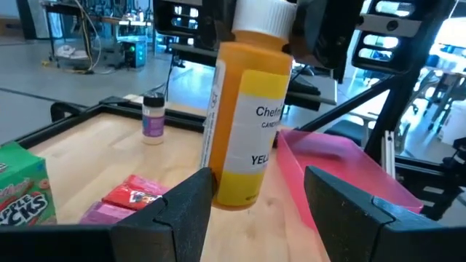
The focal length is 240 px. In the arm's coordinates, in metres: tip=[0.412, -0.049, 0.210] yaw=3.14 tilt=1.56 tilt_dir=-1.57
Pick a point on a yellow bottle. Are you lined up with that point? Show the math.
Yellow bottle: at (244, 120)
Where the gripper would land if lowered straight down: (256, 174)
Gap right in the image ≈ -0.011 m
Gap up in the image ≈ -0.005 m, after correcting for the viewing angle (in raw pixels, the point is above the landing spot)
Image right, in the arm's axes = (cos(yaw), sin(yaw)) = (cos(3.14), sin(3.14)) = (-1.000, 0.002)
Image up, in the arm's axes = (-sin(yaw), cos(yaw)) = (-0.002, -1.000)
Move = gap right × image right + gap up × image up = -0.011 × (-1.000, 0.002) + (-0.005) × (-0.002, -1.000) = (0.011, 0.005) m
Target = tip + move = (0.412, -0.049) + (0.011, 0.005) = (0.423, -0.044) m
Distance to move = √(0.011² + 0.005²) = 0.012 m
Lined up (within 0.02 m)? 0.012 < 0.02, so yes
